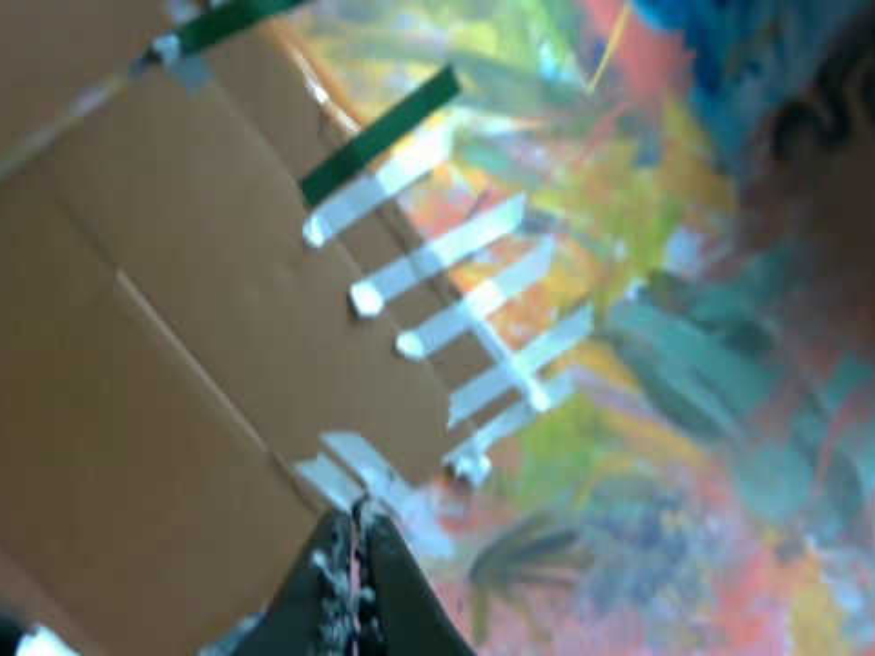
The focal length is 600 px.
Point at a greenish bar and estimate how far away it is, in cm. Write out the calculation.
Position in the image: (440, 90)
Opposite edges: (305, 195), (454, 78)
Size in the image = sqrt((454 - 305)^2 + (195 - 78)^2) = 189 px
Actual size: about 31.4 cm
Depth = focal length * actual size / size in the image = 600 * 31.4 / 189 = 99.7 cm
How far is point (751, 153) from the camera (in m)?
1.066
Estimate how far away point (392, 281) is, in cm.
99.6
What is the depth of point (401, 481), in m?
1.051
